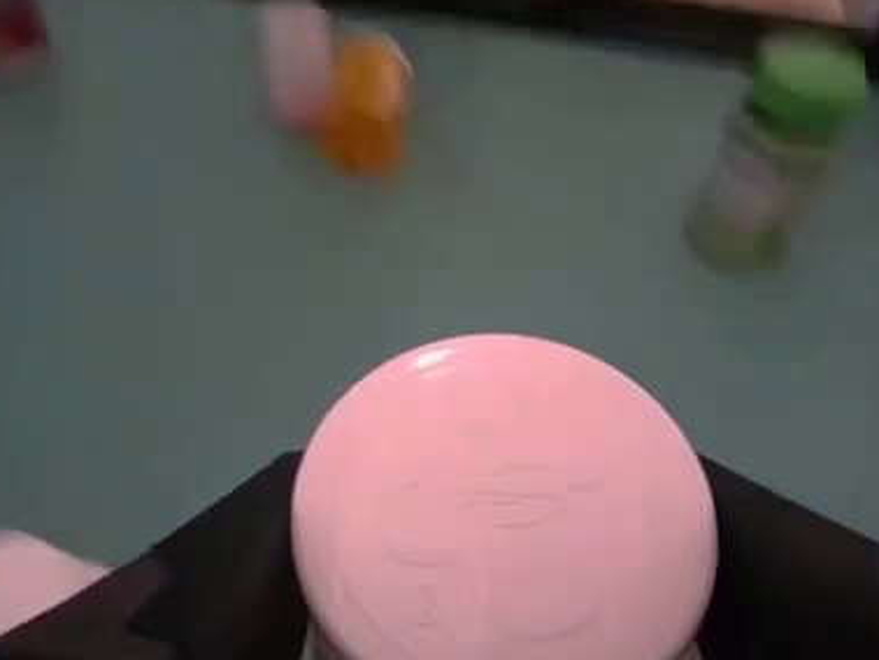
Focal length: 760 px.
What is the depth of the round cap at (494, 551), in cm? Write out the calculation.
True size ~ 4.7 cm
Endpoints: (296, 551), (715, 551)
Size in the image = 715 - 296 = 419 px
Distance = focal length * true size / size in the image = 760 * 4.7 / 419 = 8.5 cm
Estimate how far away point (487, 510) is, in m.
0.088
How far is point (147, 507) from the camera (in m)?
0.278
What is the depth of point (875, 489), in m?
0.297
